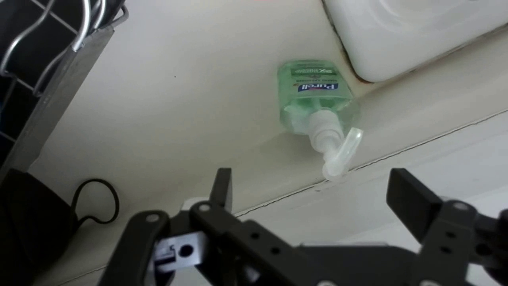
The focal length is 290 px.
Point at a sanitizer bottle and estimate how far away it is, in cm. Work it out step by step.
Pixel: (320, 108)
Edge pixels: (294, 133), (351, 94)
Span in the image = √((351 − 294)² + (133 − 94)²) = 69 px
Physical span ≈ 6.0 cm
Distance = focal length × physical span / span in the image = 290 × 6.0 / 69 = 25.2 cm
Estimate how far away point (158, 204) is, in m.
0.436
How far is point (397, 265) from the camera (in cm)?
8.6
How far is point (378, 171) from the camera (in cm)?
29.7
